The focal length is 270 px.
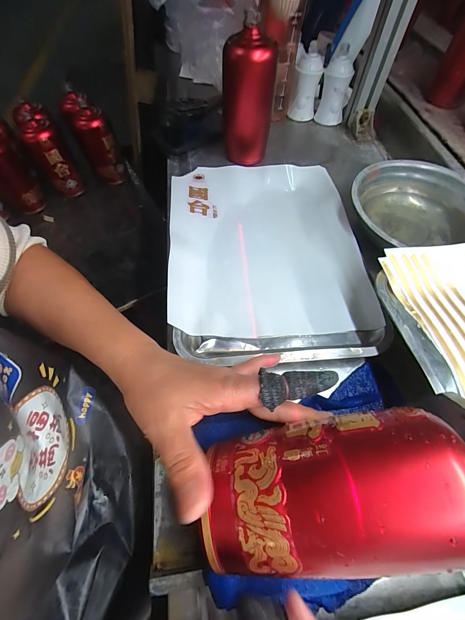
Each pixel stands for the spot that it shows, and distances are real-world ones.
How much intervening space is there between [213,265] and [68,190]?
0.582m

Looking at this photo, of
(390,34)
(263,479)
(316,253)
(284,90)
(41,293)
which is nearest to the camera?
(263,479)

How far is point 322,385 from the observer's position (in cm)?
19.3

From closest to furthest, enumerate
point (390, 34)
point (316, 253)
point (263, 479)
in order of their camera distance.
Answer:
point (263, 479), point (316, 253), point (390, 34)

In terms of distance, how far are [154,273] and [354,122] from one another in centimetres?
52.5

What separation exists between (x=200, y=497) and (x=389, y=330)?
0.889 ft

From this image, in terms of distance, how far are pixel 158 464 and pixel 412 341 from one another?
26.9 centimetres

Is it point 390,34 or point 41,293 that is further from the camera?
point 390,34

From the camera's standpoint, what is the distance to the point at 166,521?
0.223 meters

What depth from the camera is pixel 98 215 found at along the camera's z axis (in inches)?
29.34

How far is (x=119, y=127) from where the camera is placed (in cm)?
114.6

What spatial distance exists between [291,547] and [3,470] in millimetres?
176

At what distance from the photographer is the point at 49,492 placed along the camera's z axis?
0.708ft

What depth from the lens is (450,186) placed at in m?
0.415

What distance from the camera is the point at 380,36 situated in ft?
1.488

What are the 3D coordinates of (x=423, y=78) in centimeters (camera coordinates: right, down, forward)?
(48.3, -58.7, 67.7)

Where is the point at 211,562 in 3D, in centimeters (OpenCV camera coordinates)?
(-1.2, 15.0, 15.8)

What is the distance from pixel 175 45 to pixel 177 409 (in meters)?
0.984

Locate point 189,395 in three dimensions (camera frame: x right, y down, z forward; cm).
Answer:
(-3.0, 6.1, 18.9)

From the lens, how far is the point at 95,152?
26.80 inches

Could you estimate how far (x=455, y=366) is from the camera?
0.272m

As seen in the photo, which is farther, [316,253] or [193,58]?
[193,58]

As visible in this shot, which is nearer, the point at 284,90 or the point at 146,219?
the point at 284,90
